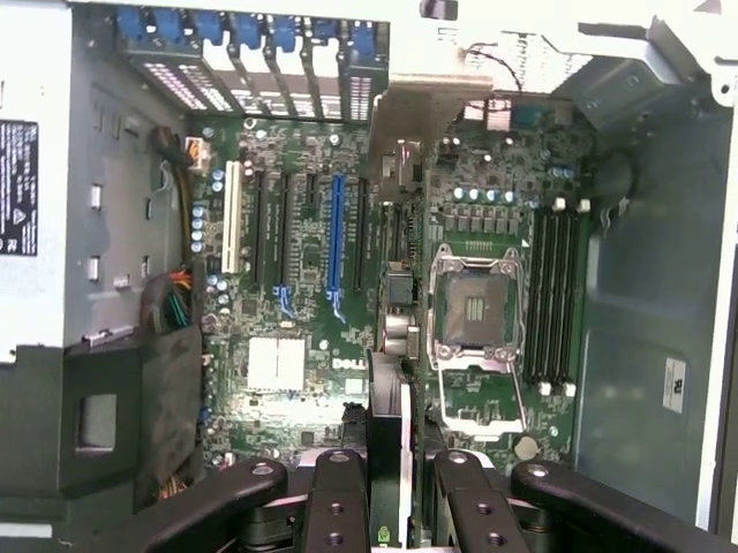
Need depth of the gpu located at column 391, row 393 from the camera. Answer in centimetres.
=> That's 13.1 centimetres.
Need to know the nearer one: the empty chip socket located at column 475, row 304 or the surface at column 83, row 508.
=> Should be the surface at column 83, row 508.
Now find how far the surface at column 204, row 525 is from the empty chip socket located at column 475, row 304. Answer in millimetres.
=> About 311 millimetres apart.
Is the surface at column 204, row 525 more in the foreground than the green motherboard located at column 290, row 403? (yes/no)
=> Yes
